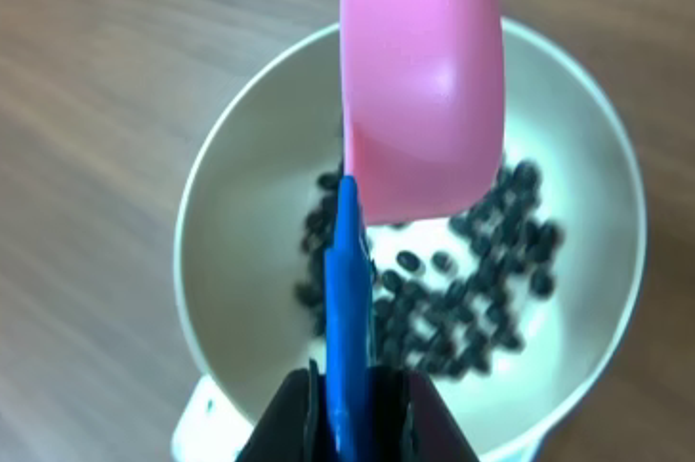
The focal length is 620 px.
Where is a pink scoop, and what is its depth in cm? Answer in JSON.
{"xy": [421, 39], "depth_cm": 12.5}
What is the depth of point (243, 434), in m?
0.294
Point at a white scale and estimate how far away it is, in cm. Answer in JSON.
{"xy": [212, 430], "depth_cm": 30.1}
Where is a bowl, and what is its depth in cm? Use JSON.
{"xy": [273, 144], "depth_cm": 27.2}
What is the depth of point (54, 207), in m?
0.408
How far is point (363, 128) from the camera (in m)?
0.127
